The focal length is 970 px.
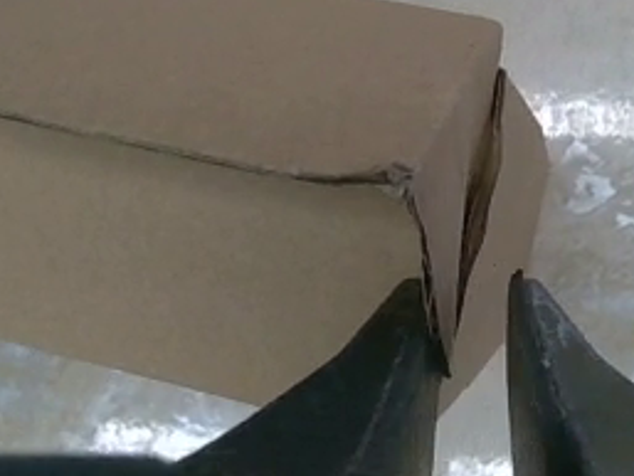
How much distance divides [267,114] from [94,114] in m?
0.026

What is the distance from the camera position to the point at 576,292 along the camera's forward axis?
0.320m

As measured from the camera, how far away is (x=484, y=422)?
0.330 m

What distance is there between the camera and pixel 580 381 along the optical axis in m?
0.097

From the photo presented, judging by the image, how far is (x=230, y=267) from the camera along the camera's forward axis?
0.154 meters

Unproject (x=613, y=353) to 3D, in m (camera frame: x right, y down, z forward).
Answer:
(0.099, 0.039, 0.317)

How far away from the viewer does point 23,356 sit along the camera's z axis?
0.378m

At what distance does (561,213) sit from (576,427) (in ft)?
0.798

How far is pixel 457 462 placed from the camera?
0.333m

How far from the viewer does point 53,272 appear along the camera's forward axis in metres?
0.168

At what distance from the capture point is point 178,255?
0.157m

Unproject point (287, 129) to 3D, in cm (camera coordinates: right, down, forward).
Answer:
(-0.4, -1.6, 14.5)

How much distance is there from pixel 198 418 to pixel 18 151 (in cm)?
21.6
